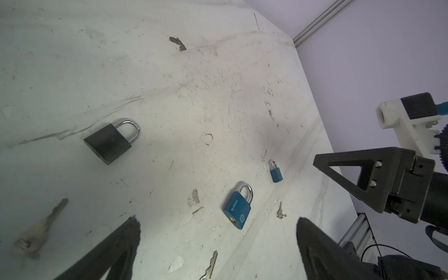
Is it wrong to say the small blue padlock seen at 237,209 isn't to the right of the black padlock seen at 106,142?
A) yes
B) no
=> A
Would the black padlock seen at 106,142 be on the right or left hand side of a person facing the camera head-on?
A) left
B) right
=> B
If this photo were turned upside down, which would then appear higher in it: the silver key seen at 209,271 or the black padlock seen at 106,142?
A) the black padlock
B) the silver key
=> B
